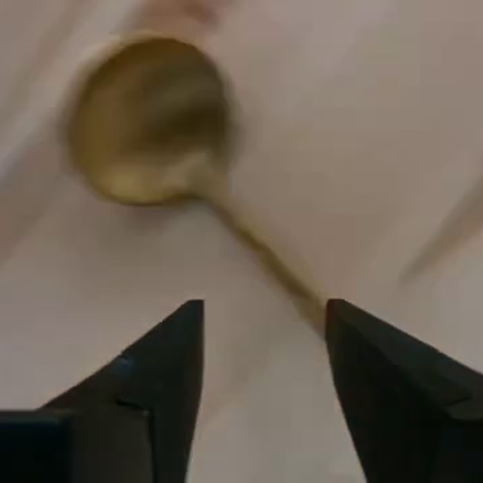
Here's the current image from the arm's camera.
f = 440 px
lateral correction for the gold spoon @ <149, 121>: 2.9 cm left.
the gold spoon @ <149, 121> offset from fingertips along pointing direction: 1.0 cm.
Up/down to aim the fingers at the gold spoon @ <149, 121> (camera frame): Up.
